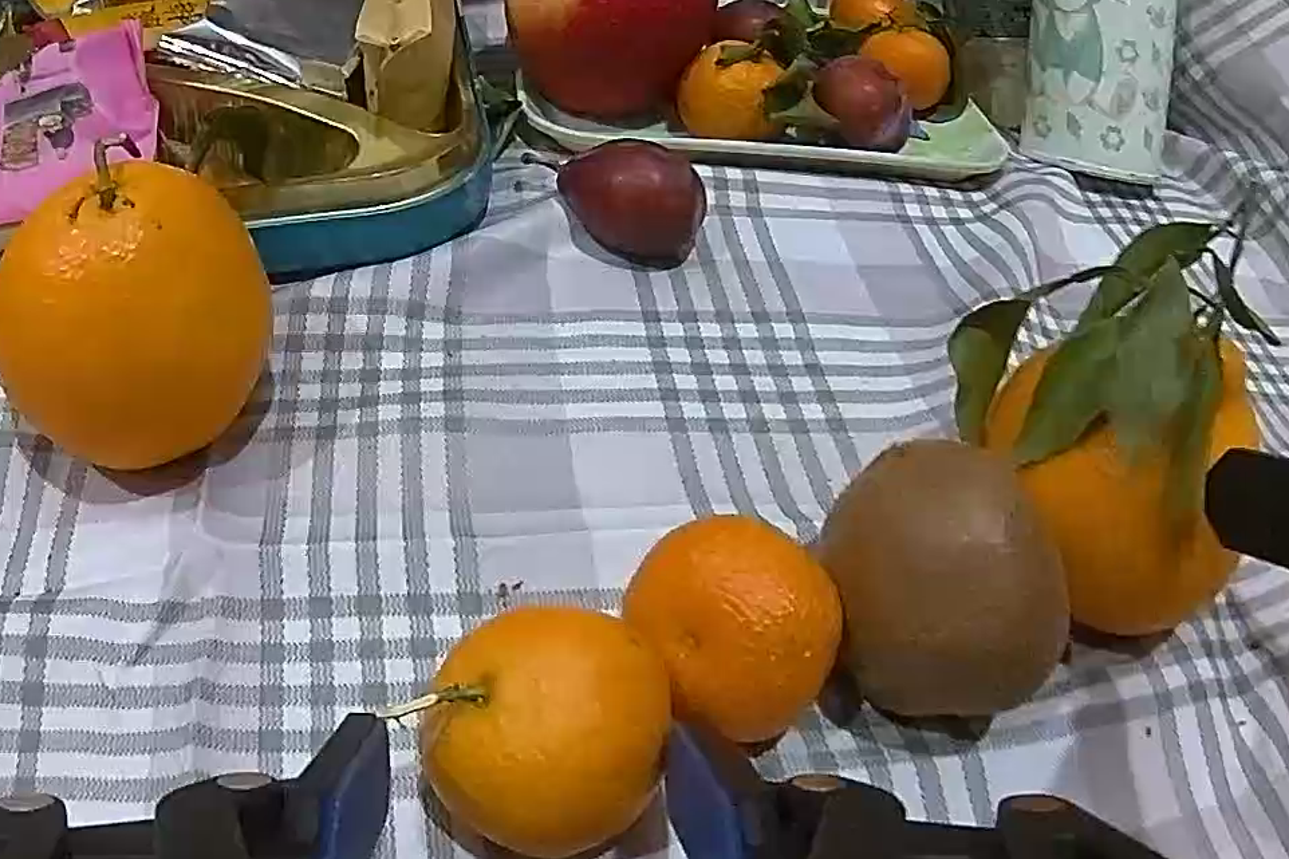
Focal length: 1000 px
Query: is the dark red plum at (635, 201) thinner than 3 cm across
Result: No.
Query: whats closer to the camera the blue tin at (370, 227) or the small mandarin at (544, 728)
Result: The small mandarin is in front.
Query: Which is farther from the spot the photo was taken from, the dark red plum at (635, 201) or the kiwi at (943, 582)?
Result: The more distant is the dark red plum.
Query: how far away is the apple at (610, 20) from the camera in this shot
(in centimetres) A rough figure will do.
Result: 30 cm.
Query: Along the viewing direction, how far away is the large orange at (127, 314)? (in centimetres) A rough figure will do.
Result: 20 cm or so.
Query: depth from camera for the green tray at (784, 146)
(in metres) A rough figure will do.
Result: It's about 0.31 m away.
